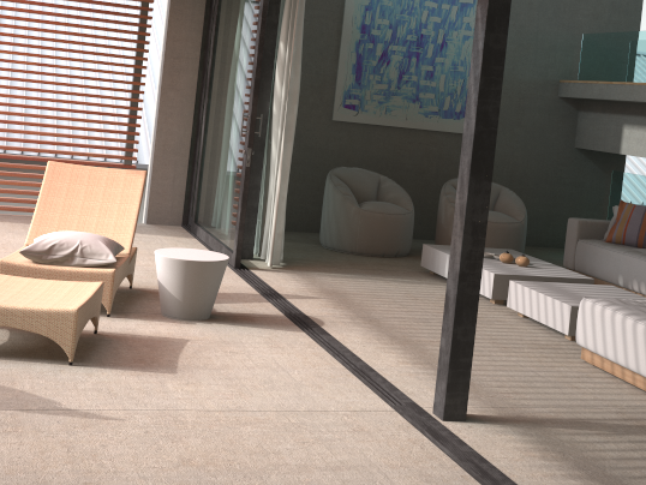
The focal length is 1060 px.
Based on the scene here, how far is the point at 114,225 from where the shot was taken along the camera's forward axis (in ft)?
24.2

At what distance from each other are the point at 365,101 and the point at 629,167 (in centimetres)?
358

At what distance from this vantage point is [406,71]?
11.6 m

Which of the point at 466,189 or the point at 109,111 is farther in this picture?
the point at 109,111

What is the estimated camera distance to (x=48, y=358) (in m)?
5.62

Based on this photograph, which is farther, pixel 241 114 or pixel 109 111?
pixel 109 111

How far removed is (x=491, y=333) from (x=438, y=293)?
1.36 meters

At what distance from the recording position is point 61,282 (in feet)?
20.2

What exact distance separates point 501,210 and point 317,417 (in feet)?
20.4

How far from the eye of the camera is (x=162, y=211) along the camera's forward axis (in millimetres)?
11053

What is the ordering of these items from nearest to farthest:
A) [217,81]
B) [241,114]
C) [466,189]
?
[466,189] < [241,114] < [217,81]

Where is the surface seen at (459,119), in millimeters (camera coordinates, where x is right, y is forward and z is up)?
(1535, 11837, 1381)

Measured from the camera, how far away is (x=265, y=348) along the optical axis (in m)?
6.29

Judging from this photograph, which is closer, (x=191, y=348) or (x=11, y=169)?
(x=191, y=348)

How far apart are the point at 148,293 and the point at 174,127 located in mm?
3761

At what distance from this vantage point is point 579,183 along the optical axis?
12.5 meters

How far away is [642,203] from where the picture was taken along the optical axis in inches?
468

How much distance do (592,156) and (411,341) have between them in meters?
6.48

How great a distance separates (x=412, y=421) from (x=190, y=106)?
652cm

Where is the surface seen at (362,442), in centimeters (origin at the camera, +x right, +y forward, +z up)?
(17, 478, -86)

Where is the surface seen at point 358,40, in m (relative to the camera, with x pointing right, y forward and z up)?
(0.38, 11.34, 2.19)

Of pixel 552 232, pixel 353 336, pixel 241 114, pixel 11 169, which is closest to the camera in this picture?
pixel 353 336

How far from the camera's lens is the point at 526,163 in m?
12.2
